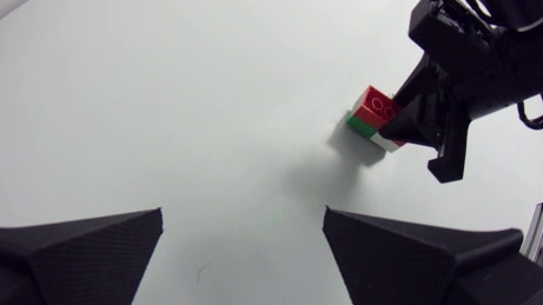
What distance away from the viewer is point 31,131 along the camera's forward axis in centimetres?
21.8

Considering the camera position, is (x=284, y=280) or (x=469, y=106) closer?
(x=469, y=106)

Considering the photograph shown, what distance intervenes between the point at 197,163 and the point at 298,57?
176 millimetres

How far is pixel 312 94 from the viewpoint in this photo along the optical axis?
295mm

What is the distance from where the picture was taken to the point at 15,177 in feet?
0.65

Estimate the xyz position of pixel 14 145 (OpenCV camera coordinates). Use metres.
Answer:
(-0.301, -0.006, 0.207)

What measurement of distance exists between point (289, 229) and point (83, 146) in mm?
224

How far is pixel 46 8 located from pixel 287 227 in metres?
0.50

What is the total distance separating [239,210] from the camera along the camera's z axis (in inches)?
9.33

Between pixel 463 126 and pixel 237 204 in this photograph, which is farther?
pixel 237 204

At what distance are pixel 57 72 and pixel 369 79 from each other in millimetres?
404

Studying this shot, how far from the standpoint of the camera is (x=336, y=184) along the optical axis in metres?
0.26

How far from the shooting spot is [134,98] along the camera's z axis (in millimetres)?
256

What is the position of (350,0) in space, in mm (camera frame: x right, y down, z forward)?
(138, -249, 381)

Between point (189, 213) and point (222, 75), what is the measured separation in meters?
0.15

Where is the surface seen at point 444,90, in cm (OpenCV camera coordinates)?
(13.1, -4.5, 16.6)

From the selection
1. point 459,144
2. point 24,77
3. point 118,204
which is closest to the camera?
point 459,144

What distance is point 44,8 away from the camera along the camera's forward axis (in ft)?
0.93

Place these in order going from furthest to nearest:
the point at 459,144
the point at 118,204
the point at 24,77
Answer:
the point at 24,77
the point at 118,204
the point at 459,144

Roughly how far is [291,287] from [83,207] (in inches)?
8.31

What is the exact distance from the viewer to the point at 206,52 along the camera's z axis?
29.1 cm

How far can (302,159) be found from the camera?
26.5 centimetres

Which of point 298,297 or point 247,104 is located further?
point 247,104
